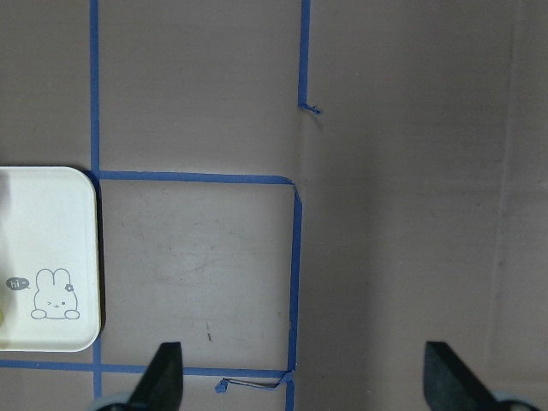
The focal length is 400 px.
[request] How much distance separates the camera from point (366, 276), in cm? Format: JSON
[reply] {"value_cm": 47.8}
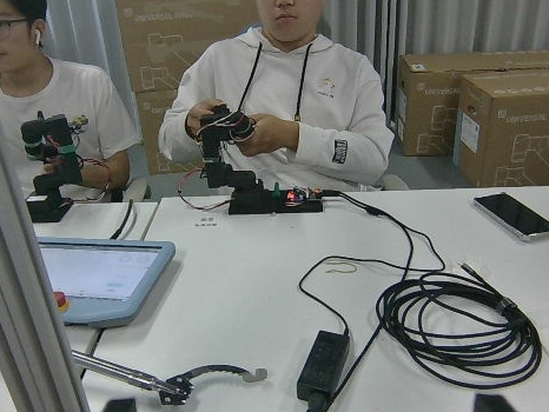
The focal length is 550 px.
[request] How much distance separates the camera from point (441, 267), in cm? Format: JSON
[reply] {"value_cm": 94.1}
